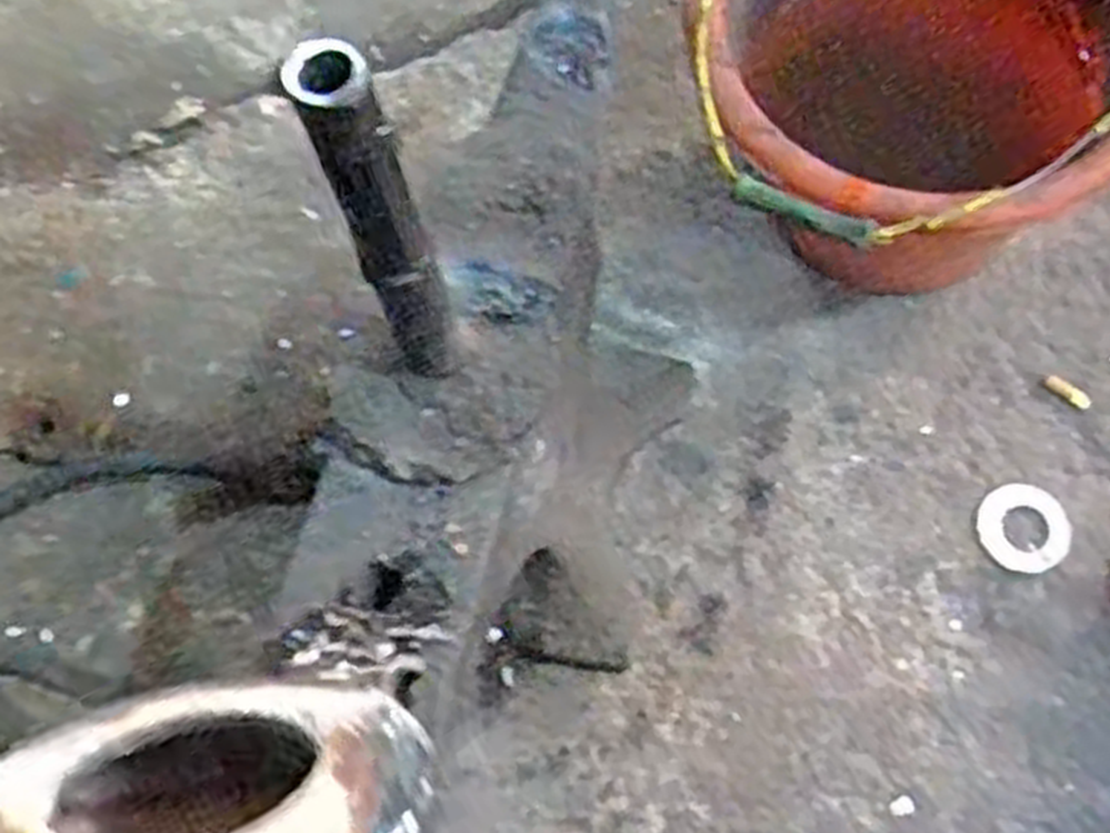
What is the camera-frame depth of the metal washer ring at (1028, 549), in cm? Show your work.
Opposite edges: (973, 527), (1072, 527)
Physical size parallel to the image plane ≈ 6.2 cm
Apparent size = 1072 - 973 = 99 px
Focal length ≈ 1130 px
Depth = focal length × physical size / apparent size = 1130 × 6.2 / 99 = 70.8 cm
